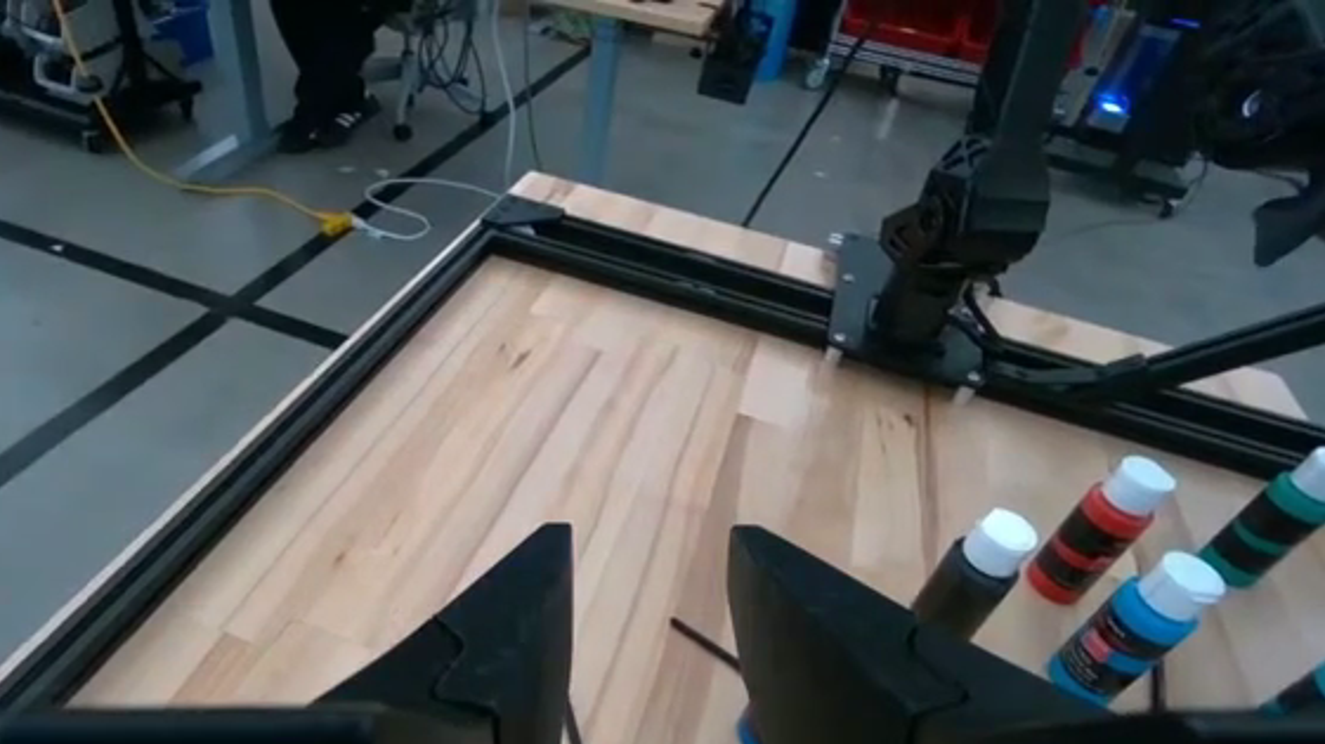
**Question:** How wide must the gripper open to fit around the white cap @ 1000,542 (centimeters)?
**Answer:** 3.3 centimeters.

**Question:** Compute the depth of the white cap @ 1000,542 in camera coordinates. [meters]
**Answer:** 0.363 meters.

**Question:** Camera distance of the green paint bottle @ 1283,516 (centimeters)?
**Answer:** 46.3 centimeters.

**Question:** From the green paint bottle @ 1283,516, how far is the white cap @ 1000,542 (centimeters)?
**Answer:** 24.9 centimeters.

